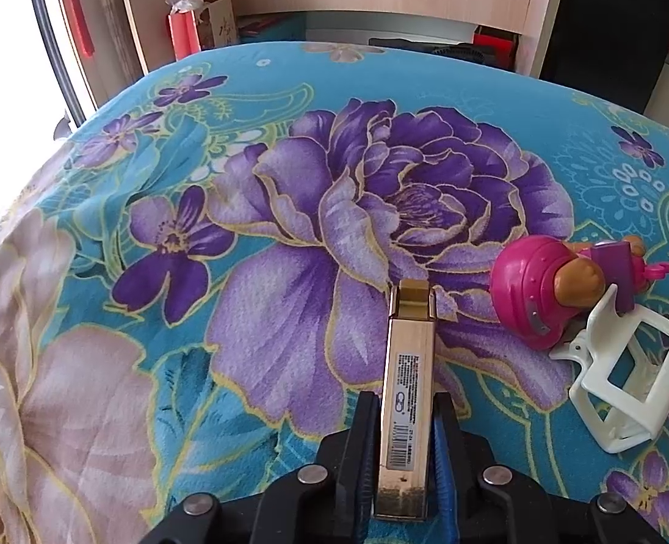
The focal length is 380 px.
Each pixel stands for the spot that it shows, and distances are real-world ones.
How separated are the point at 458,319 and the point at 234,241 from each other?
0.347 feet

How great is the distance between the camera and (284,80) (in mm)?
276

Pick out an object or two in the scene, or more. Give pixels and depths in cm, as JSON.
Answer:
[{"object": "long gold box", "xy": [409, 394], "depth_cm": 10.5}, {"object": "pink doll", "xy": [552, 290], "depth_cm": 10.9}]

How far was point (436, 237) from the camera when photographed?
166mm

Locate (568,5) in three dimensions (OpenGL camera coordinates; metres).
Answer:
(0.611, 0.794, -0.715)

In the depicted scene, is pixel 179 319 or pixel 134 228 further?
pixel 134 228

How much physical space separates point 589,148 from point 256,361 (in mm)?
241

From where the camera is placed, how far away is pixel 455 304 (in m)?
0.145

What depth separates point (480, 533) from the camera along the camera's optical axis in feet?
0.188

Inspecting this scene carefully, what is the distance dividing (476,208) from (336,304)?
3.43 inches

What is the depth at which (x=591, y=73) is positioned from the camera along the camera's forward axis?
828mm

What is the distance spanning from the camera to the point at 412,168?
196 mm

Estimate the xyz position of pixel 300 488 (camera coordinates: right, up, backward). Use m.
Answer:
(-0.009, -0.046, -0.071)

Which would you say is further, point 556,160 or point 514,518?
point 556,160

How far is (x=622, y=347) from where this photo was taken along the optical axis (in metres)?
0.102

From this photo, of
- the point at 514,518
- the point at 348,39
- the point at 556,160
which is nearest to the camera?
the point at 514,518

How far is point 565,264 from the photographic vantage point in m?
0.110

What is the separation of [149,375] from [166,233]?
0.072 metres
